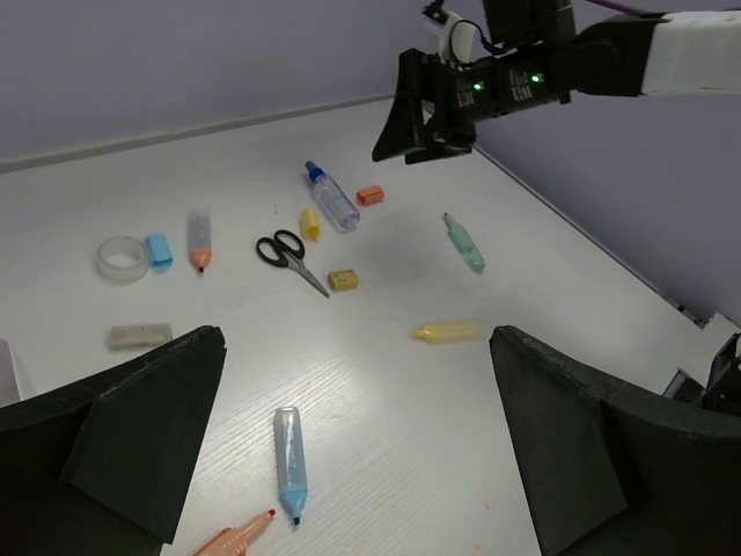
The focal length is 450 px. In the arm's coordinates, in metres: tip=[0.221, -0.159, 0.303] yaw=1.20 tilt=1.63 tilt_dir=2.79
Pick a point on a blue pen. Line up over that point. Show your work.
Blue pen: at (290, 443)
Spot straight below the gripper: (273, 548)
Offset right in the image ≈ 0.002 m
Offset up in the image ≈ 0.083 m
Image right, in the arm's axes = (cos(yaw), sin(yaw)) = (cos(1.20), sin(1.20)) = (0.362, 0.932)
Image up, in the arm's axes = (-sin(yaw), cos(yaw)) = (-0.932, 0.362)
Move = offset right * image right + offset up * image up = 0.002 * (0.362, 0.932) + 0.083 * (-0.932, 0.362) = (-0.077, 0.032) m
New position = tip + move = (0.221, -0.159) + (-0.077, 0.032) = (0.144, -0.127) m
Length of the move = sqrt((-0.077)^2 + 0.032^2) = 0.083 m
Lined up before moving (within 0.02 m)? 0.083 >= 0.02, so no
